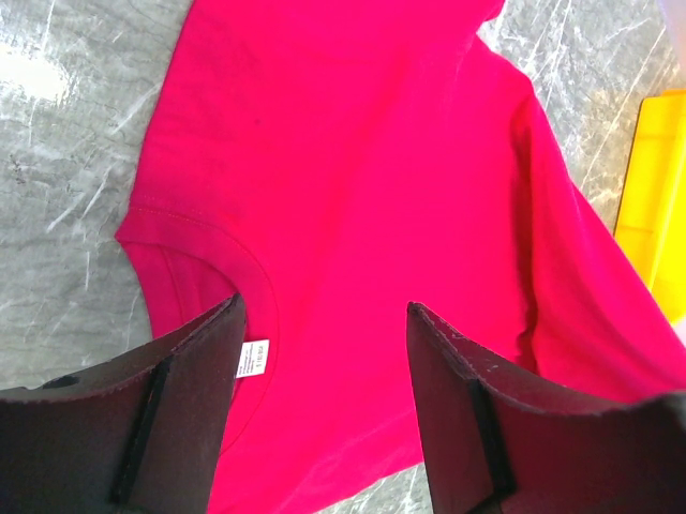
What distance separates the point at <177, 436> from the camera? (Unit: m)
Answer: 0.091 m from the camera.
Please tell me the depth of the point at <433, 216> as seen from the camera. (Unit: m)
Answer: Around 0.347 m.
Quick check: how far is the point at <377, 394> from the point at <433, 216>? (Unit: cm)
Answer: I get 15.7 cm.
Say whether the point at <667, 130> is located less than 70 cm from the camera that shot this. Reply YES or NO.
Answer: YES
